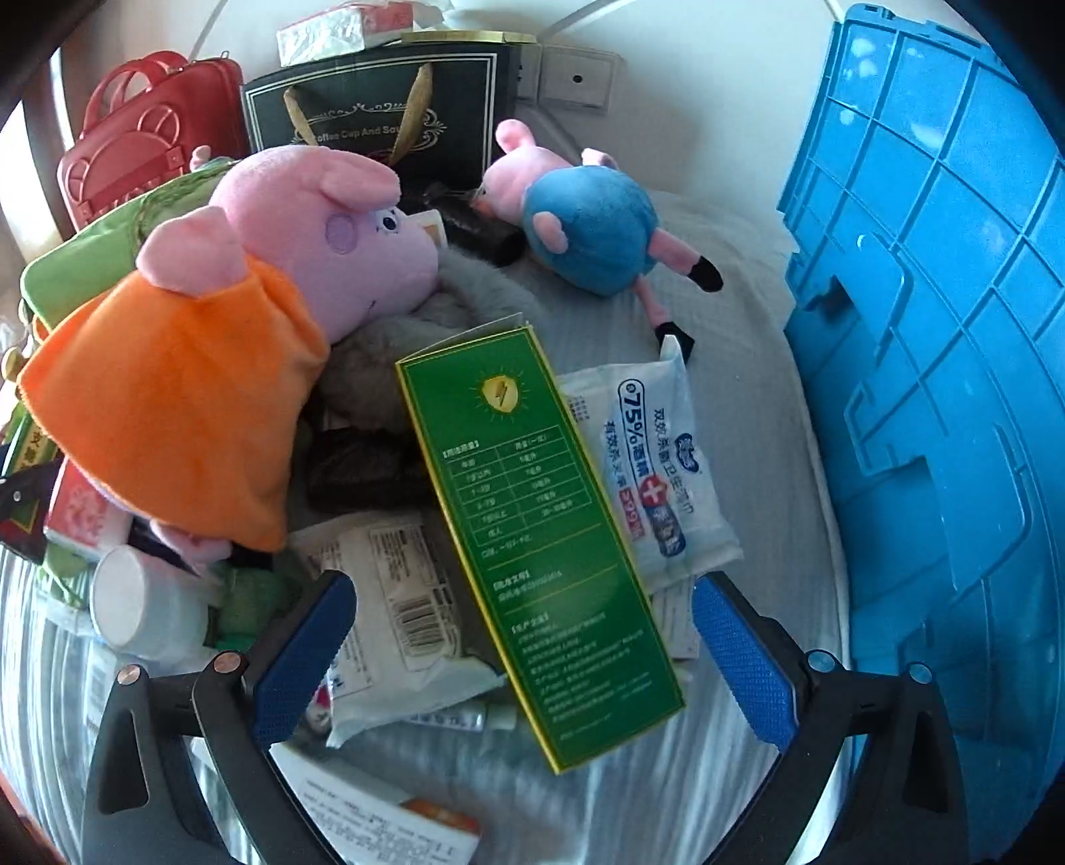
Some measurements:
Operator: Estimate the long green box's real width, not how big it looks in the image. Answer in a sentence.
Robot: The real-world width of the long green box is close to 5.2 cm.
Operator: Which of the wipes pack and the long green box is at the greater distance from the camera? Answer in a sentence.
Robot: Out of the wipes pack and the long green box, the one further from the camera is the wipes pack.
